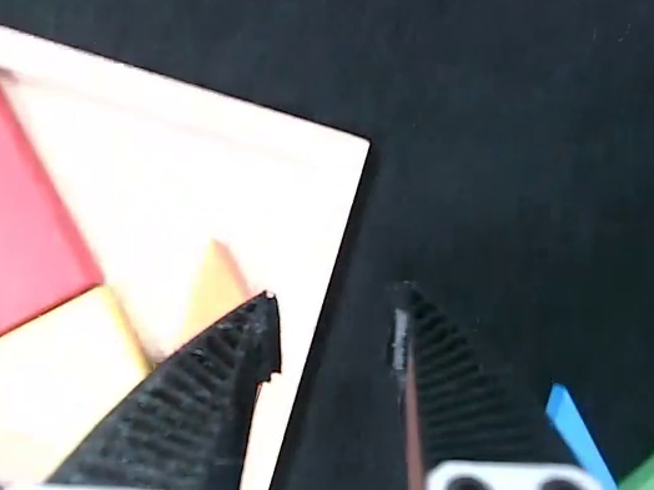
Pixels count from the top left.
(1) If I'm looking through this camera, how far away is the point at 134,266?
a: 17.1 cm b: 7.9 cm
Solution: a
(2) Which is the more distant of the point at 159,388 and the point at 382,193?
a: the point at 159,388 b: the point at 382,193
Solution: b
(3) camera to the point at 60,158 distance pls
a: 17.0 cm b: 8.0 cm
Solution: a
